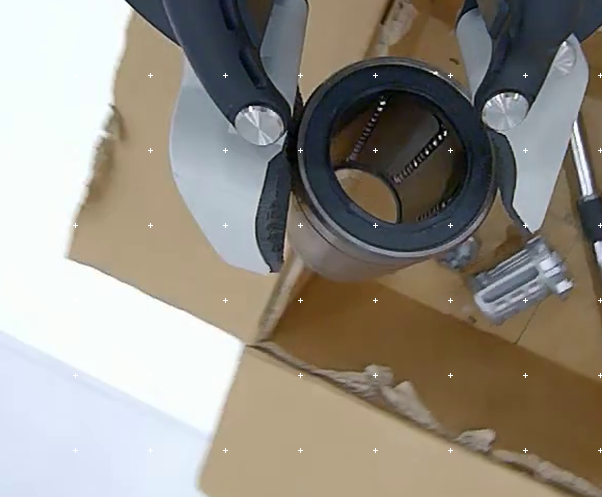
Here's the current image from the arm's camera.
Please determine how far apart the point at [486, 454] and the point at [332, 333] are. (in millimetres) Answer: 111 mm.
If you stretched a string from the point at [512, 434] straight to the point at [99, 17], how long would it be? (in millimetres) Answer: 437 mm.
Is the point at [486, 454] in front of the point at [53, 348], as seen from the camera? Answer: Yes.
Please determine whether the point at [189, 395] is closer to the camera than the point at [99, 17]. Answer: No.
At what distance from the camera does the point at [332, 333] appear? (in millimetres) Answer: 316 mm.
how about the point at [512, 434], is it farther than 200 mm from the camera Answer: Yes.
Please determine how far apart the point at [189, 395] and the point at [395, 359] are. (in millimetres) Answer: 255 mm.
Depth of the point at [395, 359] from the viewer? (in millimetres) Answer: 314 mm.
